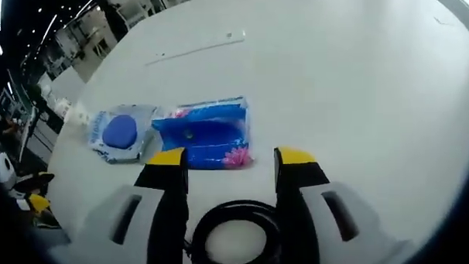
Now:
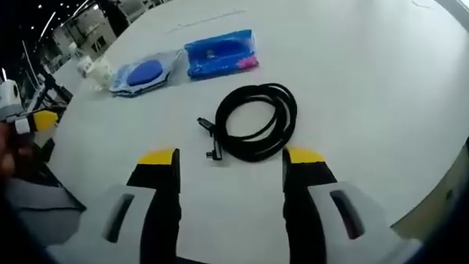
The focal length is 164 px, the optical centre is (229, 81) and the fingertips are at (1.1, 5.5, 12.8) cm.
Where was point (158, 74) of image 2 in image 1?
[132, 141]
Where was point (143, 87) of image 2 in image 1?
[117, 156]
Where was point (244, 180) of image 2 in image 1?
out of view
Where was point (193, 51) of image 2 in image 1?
[165, 129]
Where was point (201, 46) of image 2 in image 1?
[176, 125]
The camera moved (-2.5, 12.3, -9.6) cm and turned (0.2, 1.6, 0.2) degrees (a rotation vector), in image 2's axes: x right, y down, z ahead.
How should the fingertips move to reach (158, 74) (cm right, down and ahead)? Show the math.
In image 1: (132, 141)
Lens distortion: too large to triangulate
Depth by eye ≈ 32.8 cm
Right of the camera ≈ -15.3 cm
Down from the camera ≈ -1.4 cm
From the fingertips = (right, down, depth) − fingertips = (-15.3, -1.4, 32.8) − (1.1, 5.5, 12.8) = (-16.4, -6.9, 20.0) cm
Between the fingers? no
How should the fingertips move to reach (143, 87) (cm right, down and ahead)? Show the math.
In image 1: (117, 156)
Lens distortion: too large to triangulate
Depth by eye ≈ 31.0 cm
Right of the camera ≈ -18.1 cm
Down from the camera ≈ 1.4 cm
From the fingertips = (right, down, depth) − fingertips = (-18.1, 1.4, 31.0) − (1.1, 5.5, 12.8) = (-19.2, -4.1, 18.2) cm
Between the fingers? no
